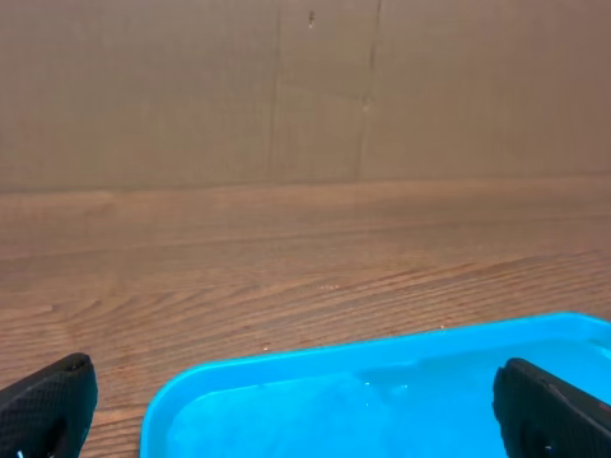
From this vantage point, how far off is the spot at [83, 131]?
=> Close to 0.545 meters.
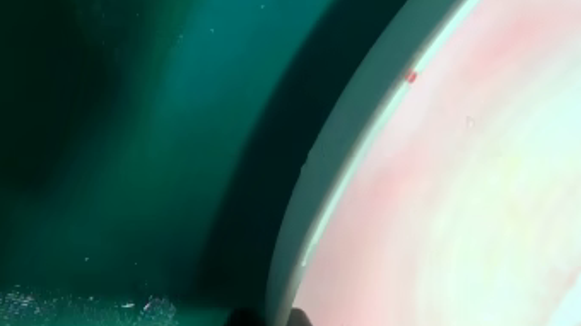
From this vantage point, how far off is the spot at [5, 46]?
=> Close to 0.068 meters.
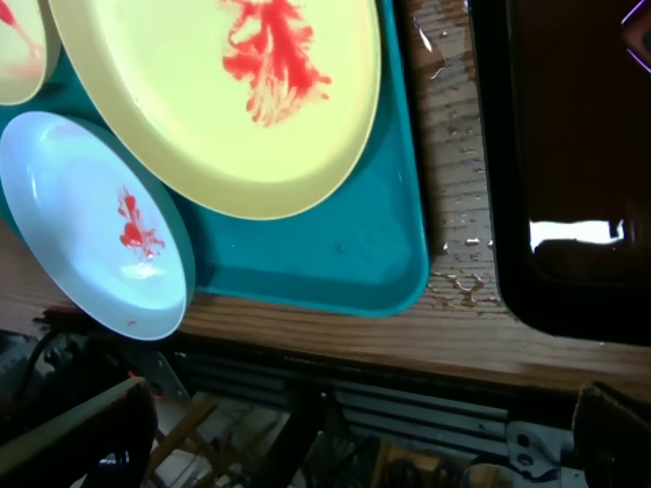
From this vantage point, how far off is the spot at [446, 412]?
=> Close to 0.287 meters.
